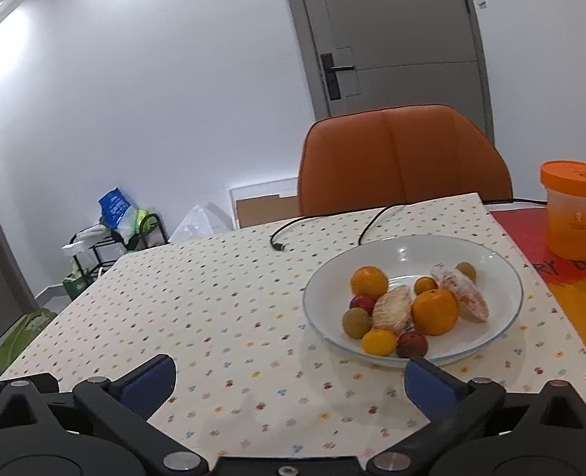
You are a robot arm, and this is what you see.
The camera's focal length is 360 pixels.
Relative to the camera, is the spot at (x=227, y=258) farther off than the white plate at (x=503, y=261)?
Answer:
Yes
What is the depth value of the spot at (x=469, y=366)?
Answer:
Around 25.2 cm
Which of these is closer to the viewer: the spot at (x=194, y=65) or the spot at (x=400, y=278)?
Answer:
The spot at (x=400, y=278)
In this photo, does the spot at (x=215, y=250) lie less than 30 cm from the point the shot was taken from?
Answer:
No
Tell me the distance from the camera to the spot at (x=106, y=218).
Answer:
Around 181.0 cm
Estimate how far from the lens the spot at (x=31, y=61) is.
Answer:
Around 170.4 cm
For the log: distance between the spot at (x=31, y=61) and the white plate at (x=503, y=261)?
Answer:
Around 269.0 cm
